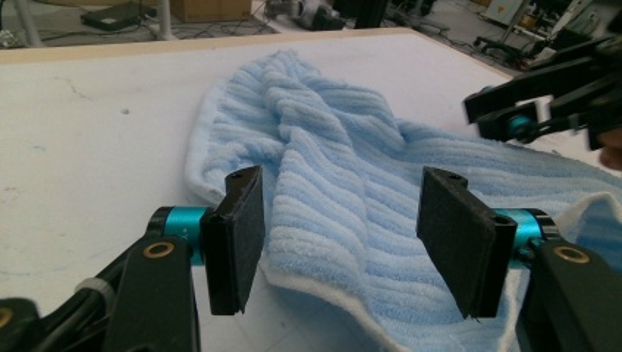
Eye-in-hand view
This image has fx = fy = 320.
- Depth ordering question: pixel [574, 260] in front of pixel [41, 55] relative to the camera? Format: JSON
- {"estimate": true}
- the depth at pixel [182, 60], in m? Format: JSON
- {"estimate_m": 0.316}
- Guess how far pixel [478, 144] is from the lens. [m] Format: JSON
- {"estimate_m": 0.217}
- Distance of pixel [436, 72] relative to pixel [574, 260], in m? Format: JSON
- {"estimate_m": 0.473}
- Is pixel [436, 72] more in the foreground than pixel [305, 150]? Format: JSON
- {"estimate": false}
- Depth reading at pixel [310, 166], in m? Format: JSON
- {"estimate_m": 0.188}
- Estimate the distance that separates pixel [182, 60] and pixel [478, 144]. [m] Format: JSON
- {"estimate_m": 0.279}
